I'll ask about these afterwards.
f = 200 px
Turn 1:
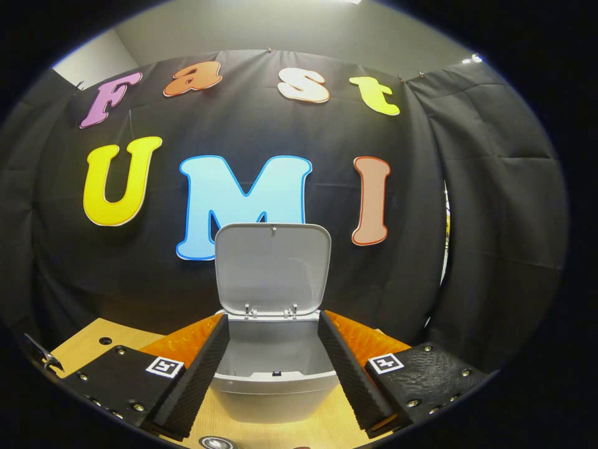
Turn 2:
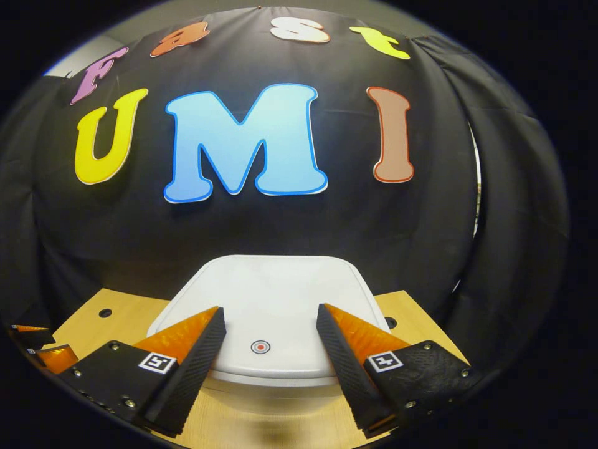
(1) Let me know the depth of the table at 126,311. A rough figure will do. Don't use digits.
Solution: Forty-one centimetres.
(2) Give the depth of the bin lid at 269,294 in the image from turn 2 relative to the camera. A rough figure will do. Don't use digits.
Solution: Twenty-one centimetres.
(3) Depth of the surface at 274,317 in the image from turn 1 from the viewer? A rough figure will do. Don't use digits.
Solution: Thirty-five centimetres.
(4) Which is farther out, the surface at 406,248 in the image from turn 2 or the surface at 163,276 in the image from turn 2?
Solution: The surface at 406,248 in the image from turn 2.
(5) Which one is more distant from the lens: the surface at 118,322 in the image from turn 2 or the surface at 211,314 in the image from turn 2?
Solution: The surface at 118,322 in the image from turn 2.
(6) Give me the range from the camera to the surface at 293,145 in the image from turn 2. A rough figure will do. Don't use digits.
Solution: Forty centimetres.
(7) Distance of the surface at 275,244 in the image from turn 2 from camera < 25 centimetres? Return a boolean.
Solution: False
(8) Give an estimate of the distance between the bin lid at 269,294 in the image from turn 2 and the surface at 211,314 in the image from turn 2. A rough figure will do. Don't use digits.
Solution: Nine centimetres.
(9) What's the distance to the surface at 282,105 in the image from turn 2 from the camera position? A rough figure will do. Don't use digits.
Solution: Thirty-eight centimetres.
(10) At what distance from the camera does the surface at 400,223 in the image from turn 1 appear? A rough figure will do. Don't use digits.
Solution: Sixty-six centimetres.
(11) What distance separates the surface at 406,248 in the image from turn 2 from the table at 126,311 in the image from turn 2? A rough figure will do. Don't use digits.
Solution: Ninety-five centimetres.
